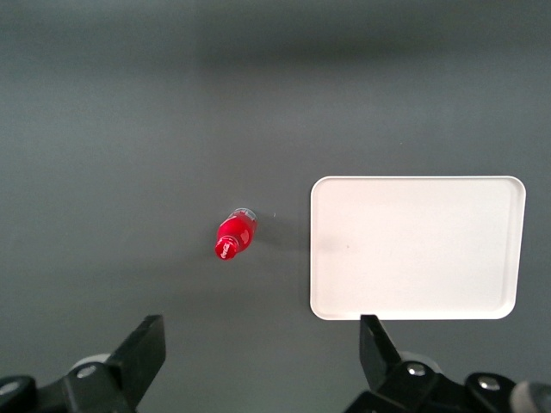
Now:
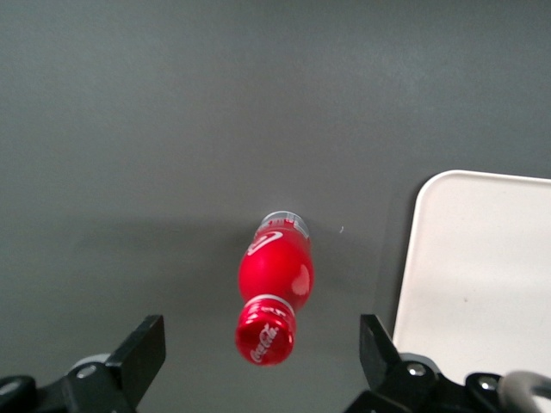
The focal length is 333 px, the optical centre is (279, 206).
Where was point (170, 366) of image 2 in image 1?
[187, 305]
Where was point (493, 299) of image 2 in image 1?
[363, 244]
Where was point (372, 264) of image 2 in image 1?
[293, 232]
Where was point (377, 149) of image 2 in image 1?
[287, 169]
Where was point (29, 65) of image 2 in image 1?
[96, 145]
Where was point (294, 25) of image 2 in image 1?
[235, 110]
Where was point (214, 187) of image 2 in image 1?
[202, 199]
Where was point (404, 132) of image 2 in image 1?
[300, 159]
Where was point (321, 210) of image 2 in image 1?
[261, 205]
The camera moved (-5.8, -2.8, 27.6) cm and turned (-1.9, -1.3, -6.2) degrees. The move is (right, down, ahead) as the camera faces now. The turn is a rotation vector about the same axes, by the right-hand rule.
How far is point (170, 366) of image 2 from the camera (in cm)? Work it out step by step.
In image 1: (187, 305)
Lens distortion: small
Without the rotation = (187, 305) rotated by (1.9, 1.3, 6.2) degrees = (186, 283)
Shift in y = 283 − 366 = -83 px
Pixels from centre = 283 − 206 = 77 px
Depth = (focal length × move down − pixels from centre × move ahead) ÷ shift = (333 × (-2.8) − 77 × 27.6) ÷ (-83) = (-932.4 − 2125.2) ÷ (-83) = -3057.6 ÷ (-83) = 36.8 cm
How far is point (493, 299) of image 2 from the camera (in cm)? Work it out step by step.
In image 1: (363, 244)
Lens distortion: small
Without the rotation = (363, 244) rotated by (1.9, 1.3, 6.2) degrees = (367, 242)
Shift in x = 367 − 493 = -126 px
Pixels from centre = 367 − 279 = 88 px
Depth = (focal length × move right − pixels from centre × move ahead) ÷ shift = (333 × (-5.8) − 88 × 27.6) ÷ (-126) = (-1931.4 − 2428.8) ÷ (-126) = -4360.2 ÷ (-126) = 34.6 cm
